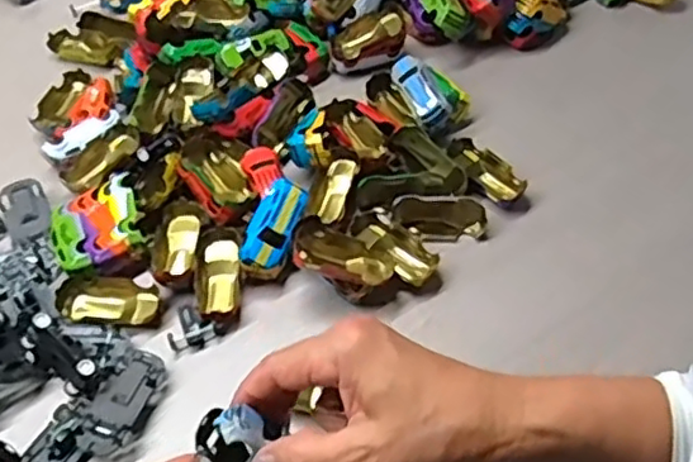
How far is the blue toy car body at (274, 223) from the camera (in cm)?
50.3
